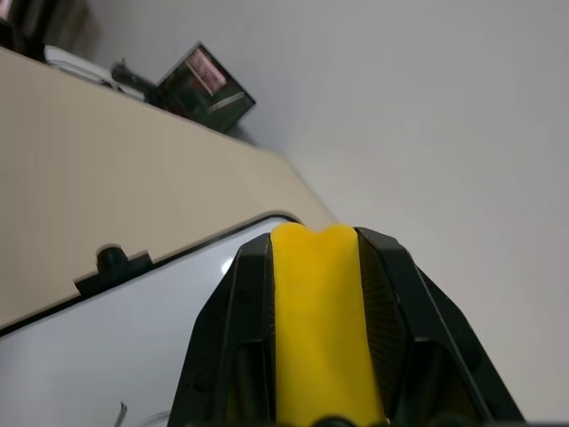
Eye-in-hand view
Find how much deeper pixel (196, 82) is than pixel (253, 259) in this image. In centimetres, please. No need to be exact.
~71 cm

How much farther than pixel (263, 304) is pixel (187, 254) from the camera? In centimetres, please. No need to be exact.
~8 cm

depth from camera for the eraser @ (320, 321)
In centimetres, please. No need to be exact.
~8 cm

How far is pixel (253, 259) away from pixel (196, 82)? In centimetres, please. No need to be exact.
~80 cm

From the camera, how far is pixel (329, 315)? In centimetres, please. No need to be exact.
~8 cm

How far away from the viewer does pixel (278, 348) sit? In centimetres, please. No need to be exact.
~8 cm

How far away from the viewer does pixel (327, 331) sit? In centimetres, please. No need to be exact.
~8 cm

